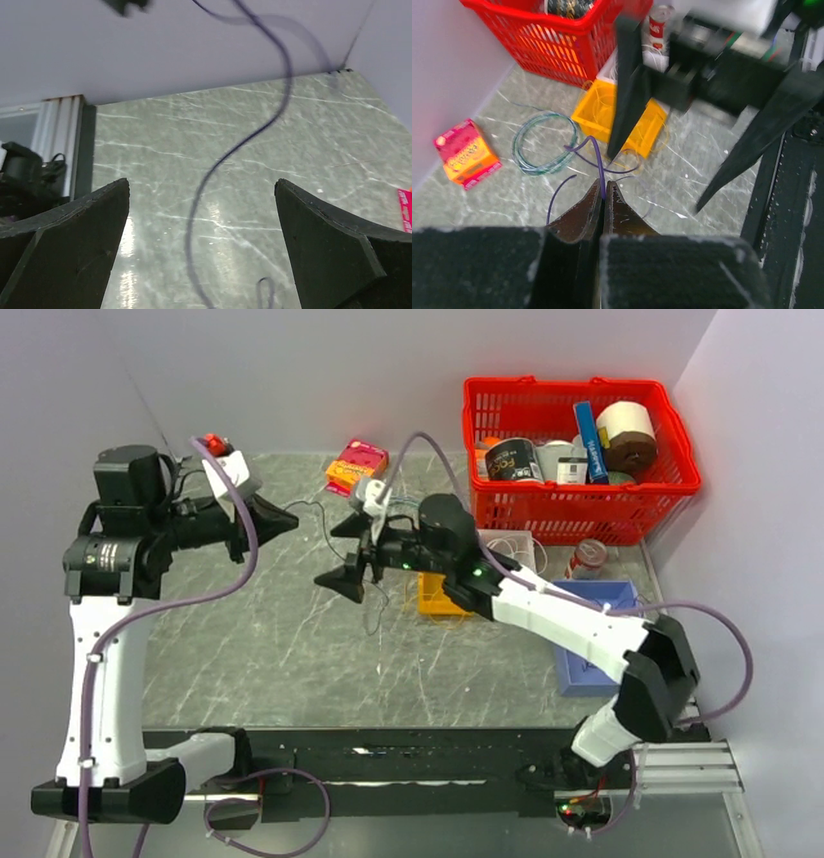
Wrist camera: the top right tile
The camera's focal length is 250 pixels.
What's the straight distance from the yellow bin at (589, 126) over to the surface at (495, 174)?
=> roughly 263 mm
Check which of the surface at (708, 206) and the surface at (629, 218) is farther from the camera.
=> The surface at (708, 206) sits farther back.
If you measured from the camera, would the surface at (577, 298) or the surface at (495, 174) be closer?
=> The surface at (577, 298) is closest.
